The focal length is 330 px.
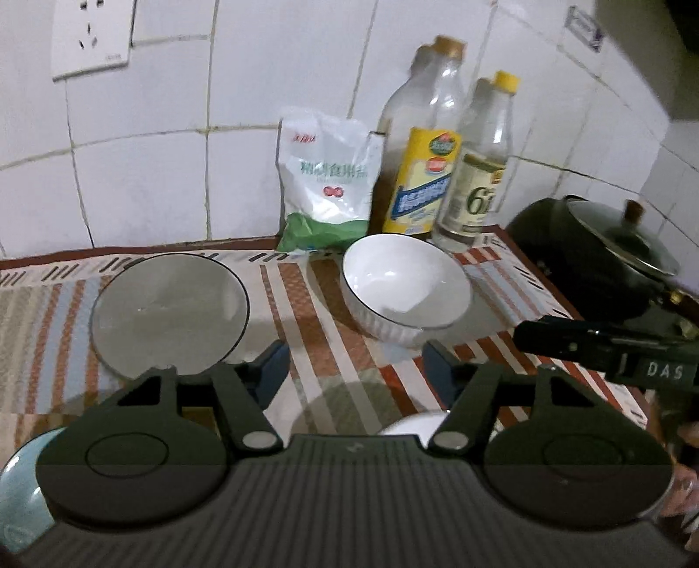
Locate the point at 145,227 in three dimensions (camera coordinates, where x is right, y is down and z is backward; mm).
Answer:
(-236, -49, -315)

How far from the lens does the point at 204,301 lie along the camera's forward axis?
246mm

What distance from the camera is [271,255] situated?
359 millimetres

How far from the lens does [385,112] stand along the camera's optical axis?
33.3 centimetres

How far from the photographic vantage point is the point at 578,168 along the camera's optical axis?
1.763ft

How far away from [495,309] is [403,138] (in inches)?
8.78

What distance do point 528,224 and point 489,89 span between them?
0.934 feet

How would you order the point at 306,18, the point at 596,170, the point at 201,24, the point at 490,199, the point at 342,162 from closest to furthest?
the point at 201,24
the point at 306,18
the point at 342,162
the point at 490,199
the point at 596,170

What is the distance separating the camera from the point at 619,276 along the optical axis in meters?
0.359

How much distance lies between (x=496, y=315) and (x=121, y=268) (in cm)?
42.4

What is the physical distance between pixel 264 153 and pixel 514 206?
1.453ft

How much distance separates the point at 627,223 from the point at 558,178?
179 mm

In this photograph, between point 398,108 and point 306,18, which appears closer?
point 306,18

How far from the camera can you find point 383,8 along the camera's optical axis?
9.89 inches

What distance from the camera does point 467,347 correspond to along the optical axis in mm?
305

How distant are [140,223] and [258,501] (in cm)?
36.0

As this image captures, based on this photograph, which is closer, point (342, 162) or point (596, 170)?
point (342, 162)

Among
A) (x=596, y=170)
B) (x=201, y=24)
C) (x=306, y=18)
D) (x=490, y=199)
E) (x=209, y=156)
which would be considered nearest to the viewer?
(x=201, y=24)

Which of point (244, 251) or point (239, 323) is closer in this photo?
point (239, 323)

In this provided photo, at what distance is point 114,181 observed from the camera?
265mm

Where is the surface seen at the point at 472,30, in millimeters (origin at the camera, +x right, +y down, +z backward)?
(143, -286, -292)

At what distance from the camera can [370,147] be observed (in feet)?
1.105

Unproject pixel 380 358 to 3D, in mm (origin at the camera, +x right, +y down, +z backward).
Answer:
(25, 77, -278)
